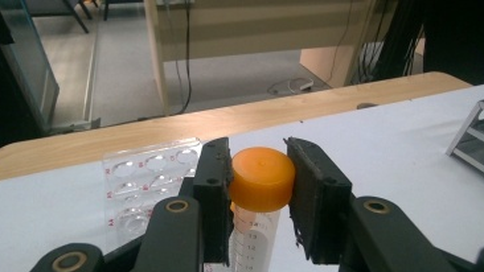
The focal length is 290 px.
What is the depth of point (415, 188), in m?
0.30
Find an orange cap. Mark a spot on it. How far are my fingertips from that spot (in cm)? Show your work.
Where the fingertips would meet: pixel (252, 177), depth ≈ 11.4 cm
Orange cap: pixel (261, 188), depth ≈ 9.3 cm
Ahead = object depth - fingertip depth = 9.3 - 11.4 = -2.1 cm
Right of the fingertips ≈ 0.1 cm
Down from the fingertips ≈ 0.2 cm
Total distance = sqrt(ahead^2 + right^2 + down^2) = sqrt((-2.1)^2 + 0.1^2 + 0.2^2) = 2.1 cm
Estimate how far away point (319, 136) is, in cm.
36.7
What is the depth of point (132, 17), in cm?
324.1
